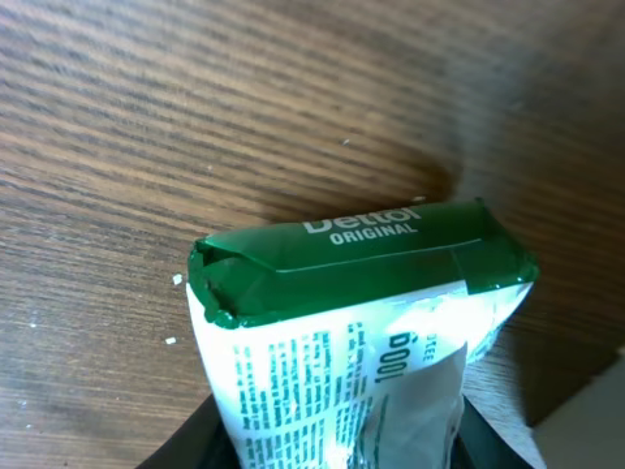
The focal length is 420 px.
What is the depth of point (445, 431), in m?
0.065
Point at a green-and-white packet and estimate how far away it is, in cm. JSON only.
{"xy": [352, 306], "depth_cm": 5.6}
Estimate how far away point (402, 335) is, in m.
0.061
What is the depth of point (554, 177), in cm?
9.4
